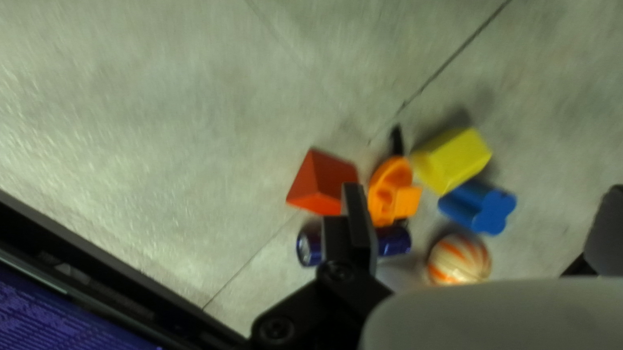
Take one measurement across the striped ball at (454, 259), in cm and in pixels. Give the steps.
True size ≈ 5.0 cm
Edges: (426, 261), (490, 257)
Apparent size = sqrt((490 - 426)^2 + (261 - 257)^2) = 64 px
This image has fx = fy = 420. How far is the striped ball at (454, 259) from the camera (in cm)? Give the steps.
Depth = focal length * true size / apparent size = 420 * 5.0 / 64 = 32.8 cm
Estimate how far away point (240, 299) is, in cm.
30.7
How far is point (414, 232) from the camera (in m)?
0.35
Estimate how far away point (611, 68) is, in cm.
37.2
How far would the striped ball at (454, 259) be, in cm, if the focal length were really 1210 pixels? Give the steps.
Depth = focal length * true size / apparent size = 1210 * 5.0 / 64 = 94.5 cm
